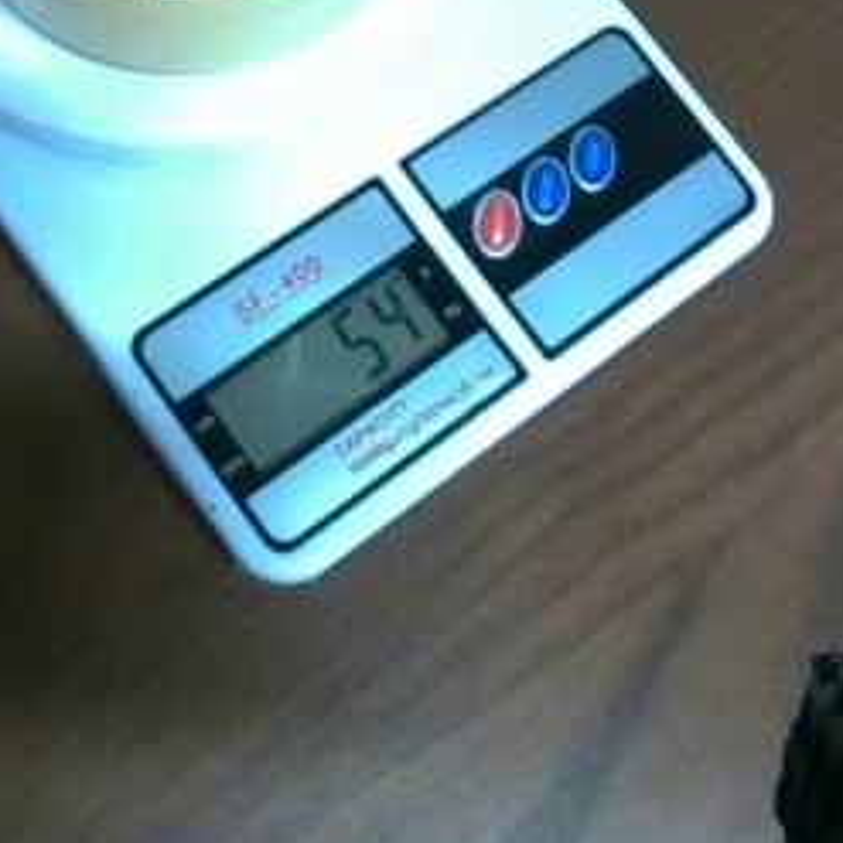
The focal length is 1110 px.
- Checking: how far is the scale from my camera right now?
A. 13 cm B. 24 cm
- B
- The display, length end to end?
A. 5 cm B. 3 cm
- A
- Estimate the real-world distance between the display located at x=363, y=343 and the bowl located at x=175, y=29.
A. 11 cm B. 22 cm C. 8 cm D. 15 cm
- C
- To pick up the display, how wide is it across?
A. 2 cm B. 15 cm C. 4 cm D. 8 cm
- A
